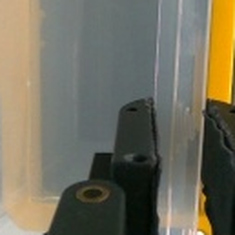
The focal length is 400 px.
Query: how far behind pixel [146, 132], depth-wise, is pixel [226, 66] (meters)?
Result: 0.095 m behind.
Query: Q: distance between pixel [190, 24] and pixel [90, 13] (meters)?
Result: Somewhere around 0.100 m.
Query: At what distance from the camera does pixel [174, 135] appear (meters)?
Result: 0.087 m or so.
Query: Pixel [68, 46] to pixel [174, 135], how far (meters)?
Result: It's about 0.106 m.
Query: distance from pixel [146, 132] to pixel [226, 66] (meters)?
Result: Looks like 0.108 m.
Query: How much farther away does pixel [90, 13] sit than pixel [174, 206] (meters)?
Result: I'd say 0.088 m.
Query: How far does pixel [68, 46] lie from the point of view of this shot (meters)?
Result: I'd estimate 0.180 m.
